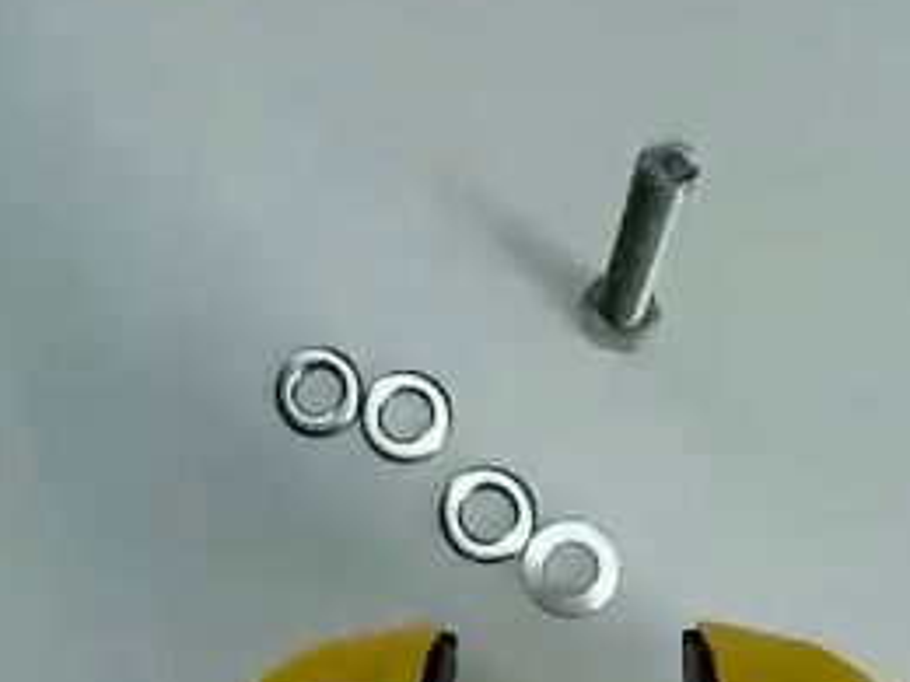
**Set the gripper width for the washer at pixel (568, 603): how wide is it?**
Close to 1.9 cm.

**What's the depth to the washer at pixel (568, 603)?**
Looks like 13.7 cm.

